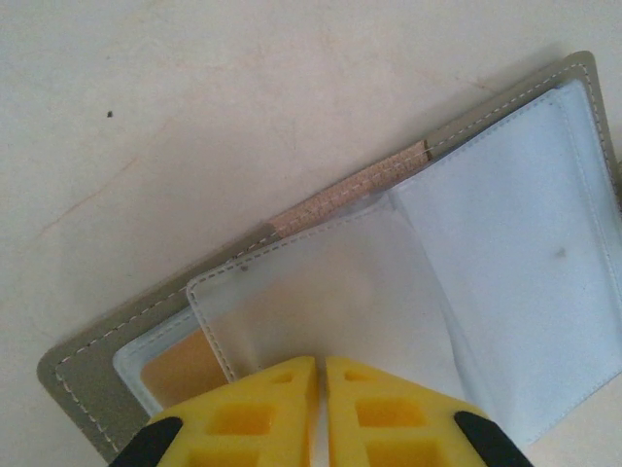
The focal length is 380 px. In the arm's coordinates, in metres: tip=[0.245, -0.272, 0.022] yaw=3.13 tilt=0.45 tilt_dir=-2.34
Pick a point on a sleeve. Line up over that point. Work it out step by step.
Sleeve: at (330, 293)
Where the gripper would land: (307, 360)
Error right in the picture ≈ 0.005 m
Error up in the picture ≈ 0.019 m
Picture right, in the arm's axes = (cos(yaw), sin(yaw)) = (cos(3.13), sin(3.13)) = (-1.000, 0.012)
Picture up, in the arm's axes = (-sin(yaw), cos(yaw)) = (-0.012, -1.000)
Move = error right × picture right + error up × picture up = 0.005 × (-1.000, 0.012) + 0.019 × (-0.012, -1.000) = (-0.005, -0.019) m
Target = tip + move = (0.245, -0.272) + (-0.005, -0.019) = (0.240, -0.291) m
Length of the move = √((-0.005)² + (-0.019)²) = 0.01965 m
Lined up already (within 0.02 m)? 0.01965 < 0.02, so yes
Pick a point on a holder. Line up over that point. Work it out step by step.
Holder: at (83, 384)
Where the gripper would land: (307, 360)
Error right in the picture ≈ -0.053 m
Error up in the picture ≈ 0.002 m
Picture right, in the arm's axes = (cos(yaw), sin(yaw)) = (cos(3.13), sin(3.13)) = (-1.000, 0.012)
Picture up, in the arm's axes = (-sin(yaw), cos(yaw)) = (-0.012, -1.000)
Move = error right × picture right + error up × picture up = -0.053 × (-1.000, 0.012) + 0.002 × (-0.012, -1.000) = (0.053, -0.003) m
Target = tip + move = (0.245, -0.272) + (0.053, -0.003) = (0.298, -0.275) m
Length of the move = √(0.053² + (-0.003)²) = 0.053 m
Lined up already (within 0.02 m)? 0.053 ≥ 0.02, so no
